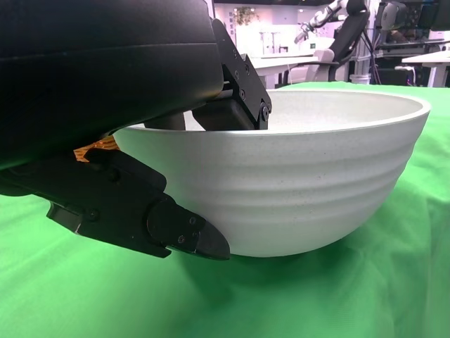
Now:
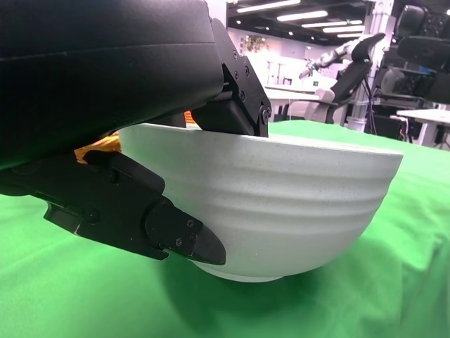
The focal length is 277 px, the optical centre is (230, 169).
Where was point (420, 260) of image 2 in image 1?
[444, 194]
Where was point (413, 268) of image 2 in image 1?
[438, 202]
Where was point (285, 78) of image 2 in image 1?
[281, 47]
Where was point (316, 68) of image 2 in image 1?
[311, 29]
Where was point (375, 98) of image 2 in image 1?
[377, 51]
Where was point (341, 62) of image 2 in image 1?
[336, 19]
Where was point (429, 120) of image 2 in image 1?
[437, 62]
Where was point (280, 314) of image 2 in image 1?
[308, 261]
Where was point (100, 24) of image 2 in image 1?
on the gripper
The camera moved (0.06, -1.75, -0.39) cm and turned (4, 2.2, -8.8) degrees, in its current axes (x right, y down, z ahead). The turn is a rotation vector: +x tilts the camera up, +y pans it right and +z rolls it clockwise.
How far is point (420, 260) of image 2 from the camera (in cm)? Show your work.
Same point in image 1: (444, 194)
Lens distortion: too large to triangulate
Depth ≈ 25.8 cm
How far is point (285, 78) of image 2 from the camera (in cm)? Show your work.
Same point in image 1: (281, 47)
Lens distortion: small
With the camera's turn undone = (281, 47) rotated by (-4, -2.2, 8.8) degrees = (285, 78)
Disparity in x = 285 - 285 = 0 px, too small to triangulate
Depth ≈ 614.0 cm
